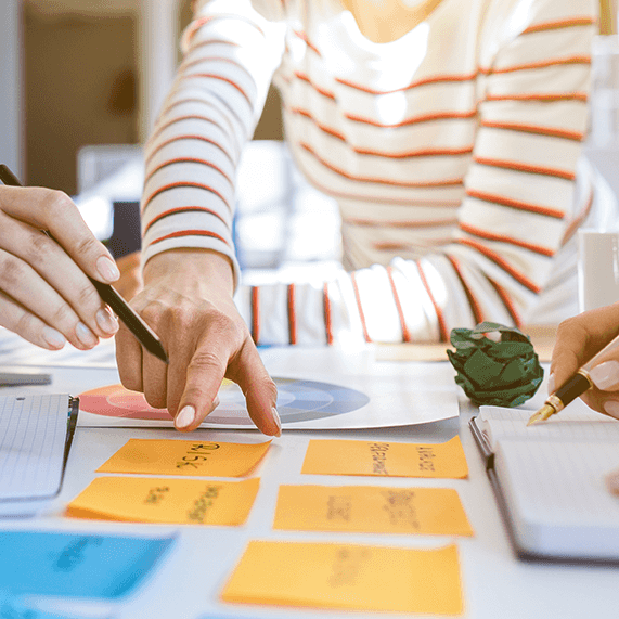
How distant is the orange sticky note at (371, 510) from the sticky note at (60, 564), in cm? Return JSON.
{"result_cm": 12.1}
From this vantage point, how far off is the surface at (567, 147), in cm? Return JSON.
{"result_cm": 79.2}
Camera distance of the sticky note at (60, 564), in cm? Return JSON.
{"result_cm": 32.8}
